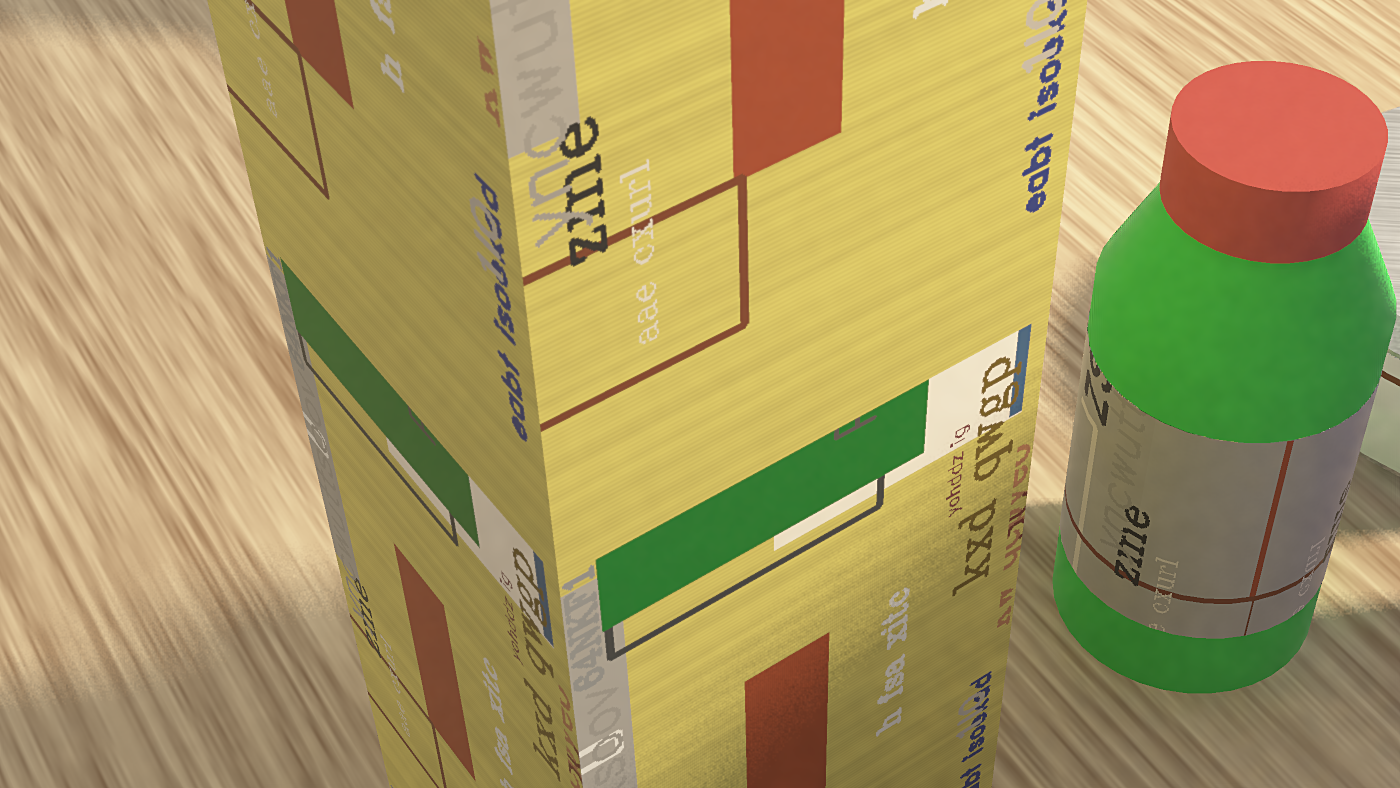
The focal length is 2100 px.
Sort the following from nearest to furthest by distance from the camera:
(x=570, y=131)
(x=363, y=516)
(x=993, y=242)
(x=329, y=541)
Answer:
1. (x=570, y=131)
2. (x=993, y=242)
3. (x=363, y=516)
4. (x=329, y=541)

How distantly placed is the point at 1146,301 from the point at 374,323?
5.04 inches

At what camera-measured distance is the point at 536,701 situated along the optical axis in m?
0.241

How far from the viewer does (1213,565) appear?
1.082 feet

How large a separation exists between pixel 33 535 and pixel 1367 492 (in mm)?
245

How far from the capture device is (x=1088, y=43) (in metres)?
0.484

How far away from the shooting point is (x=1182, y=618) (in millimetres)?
340

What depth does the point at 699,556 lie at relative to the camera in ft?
0.744

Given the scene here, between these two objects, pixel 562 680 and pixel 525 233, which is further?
pixel 562 680

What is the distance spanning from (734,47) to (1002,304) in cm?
6.2

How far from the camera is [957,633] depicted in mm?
272

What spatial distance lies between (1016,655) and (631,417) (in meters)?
0.172

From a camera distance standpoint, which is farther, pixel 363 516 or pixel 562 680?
pixel 363 516

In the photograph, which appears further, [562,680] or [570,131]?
[562,680]

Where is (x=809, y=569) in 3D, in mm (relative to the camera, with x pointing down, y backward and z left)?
(20, -242, -13)

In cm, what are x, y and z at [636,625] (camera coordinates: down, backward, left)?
(2.5, -22.7, 0.7)

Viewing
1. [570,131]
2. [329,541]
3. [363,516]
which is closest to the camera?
[570,131]

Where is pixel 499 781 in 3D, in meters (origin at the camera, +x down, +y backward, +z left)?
(0.050, -0.273, 0.026)

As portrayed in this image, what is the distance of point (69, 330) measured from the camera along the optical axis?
42.5cm

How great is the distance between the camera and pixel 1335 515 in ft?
1.095

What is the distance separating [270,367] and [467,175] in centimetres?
24.0

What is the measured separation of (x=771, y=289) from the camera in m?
0.207

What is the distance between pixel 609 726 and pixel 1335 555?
0.608 ft
